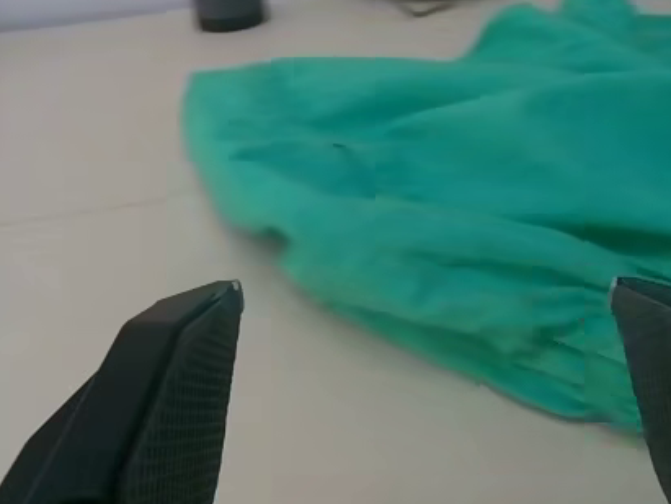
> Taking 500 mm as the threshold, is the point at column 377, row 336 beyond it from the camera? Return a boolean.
False
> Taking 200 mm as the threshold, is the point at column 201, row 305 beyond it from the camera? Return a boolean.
False
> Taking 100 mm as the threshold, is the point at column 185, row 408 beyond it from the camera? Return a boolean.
False
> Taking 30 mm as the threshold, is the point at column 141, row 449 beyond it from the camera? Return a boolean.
True
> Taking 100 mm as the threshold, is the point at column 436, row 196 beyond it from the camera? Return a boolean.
True
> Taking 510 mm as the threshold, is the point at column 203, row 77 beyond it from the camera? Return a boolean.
False
